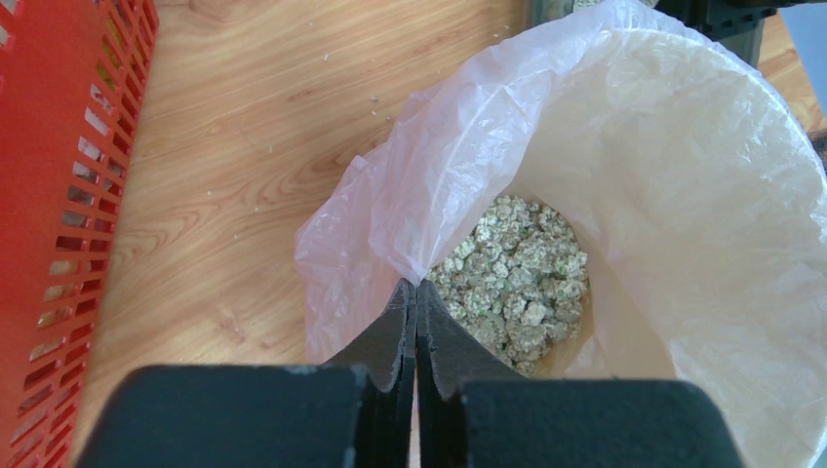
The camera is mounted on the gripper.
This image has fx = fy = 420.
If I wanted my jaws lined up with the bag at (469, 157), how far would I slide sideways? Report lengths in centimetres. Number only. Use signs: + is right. 1.9
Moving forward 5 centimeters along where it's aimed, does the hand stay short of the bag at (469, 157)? No.
